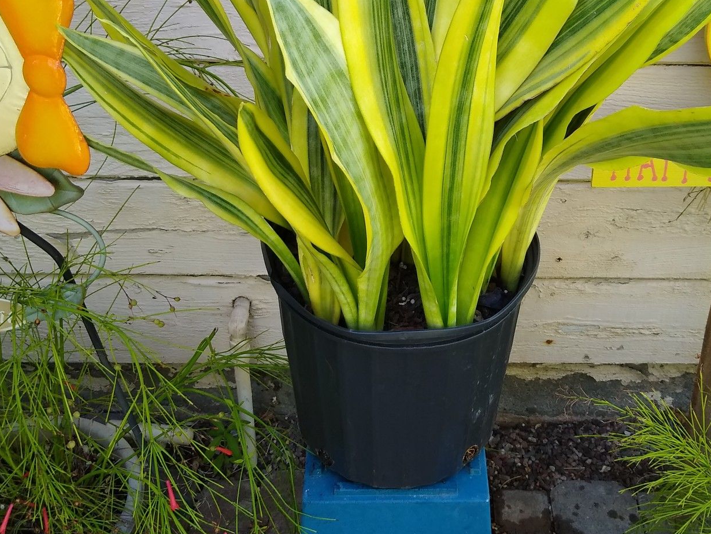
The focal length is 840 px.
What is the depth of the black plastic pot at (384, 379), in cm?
82.5
